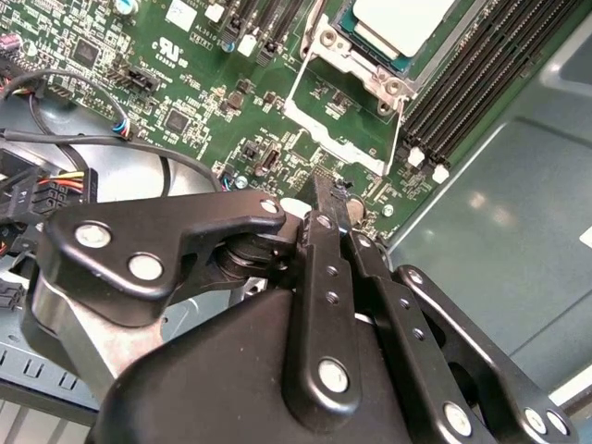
[request] Estimate how far point (159, 91) lies from point (277, 190) in the physical scene. (Unit: centimetres) Round it. Digits only.
[reply] 9
[request] Guess how far point (277, 190) is from the lens. (Unit: centimetres) Round it. Digits only.
[reply] 24
[request] If you measured straight from point (520, 79) to point (240, 29) with a ruler, what would you get (centimetres)? Round it. Digits only.
[reply] 16
[request] Compared with point (520, 79), is point (265, 283) closer to the camera? (yes/no)
[reply] Yes
[request] So how far is point (254, 223) from point (265, 283) (centimetres)? Round it. Digits only.
[reply] 2
[request] Tell me the distance between the camera and point (543, 381). (Unit: centimetres) Round it. Digits only.
[reply] 13
